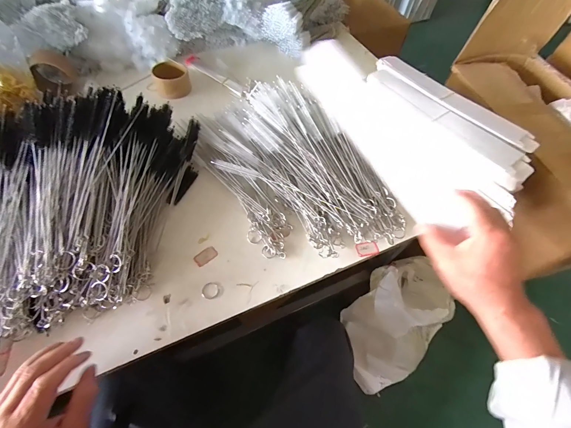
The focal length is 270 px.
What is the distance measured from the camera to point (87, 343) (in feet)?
1.186

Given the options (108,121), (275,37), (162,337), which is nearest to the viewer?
(162,337)

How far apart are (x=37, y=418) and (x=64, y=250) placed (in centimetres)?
19.3

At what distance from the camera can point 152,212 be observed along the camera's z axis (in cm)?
44.4

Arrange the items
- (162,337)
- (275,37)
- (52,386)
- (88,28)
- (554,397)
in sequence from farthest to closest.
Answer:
(275,37), (88,28), (162,337), (52,386), (554,397)

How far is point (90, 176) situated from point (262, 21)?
0.576 metres

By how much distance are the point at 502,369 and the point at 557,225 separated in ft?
1.351

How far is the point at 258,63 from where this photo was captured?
74.3 cm

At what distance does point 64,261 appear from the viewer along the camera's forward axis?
0.364 metres

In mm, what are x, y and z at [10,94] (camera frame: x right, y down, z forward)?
(-517, -224, 508)

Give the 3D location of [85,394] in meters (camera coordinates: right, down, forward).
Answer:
(-0.222, 0.200, 0.300)

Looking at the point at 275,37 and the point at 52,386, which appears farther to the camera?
the point at 275,37

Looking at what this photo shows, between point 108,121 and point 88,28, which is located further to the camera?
point 88,28

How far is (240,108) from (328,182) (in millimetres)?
242

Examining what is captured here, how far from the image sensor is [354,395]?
1.596ft

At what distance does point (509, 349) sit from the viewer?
276 mm

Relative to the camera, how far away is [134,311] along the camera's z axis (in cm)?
38.8

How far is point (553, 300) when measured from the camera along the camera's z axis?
3.785 ft

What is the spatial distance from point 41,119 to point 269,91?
37.6cm

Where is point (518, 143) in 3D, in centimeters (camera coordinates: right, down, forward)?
(43.3, -13.0, 50.3)

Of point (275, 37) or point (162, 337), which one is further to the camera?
point (275, 37)

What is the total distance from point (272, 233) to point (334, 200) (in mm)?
123

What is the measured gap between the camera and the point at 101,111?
0.428 meters
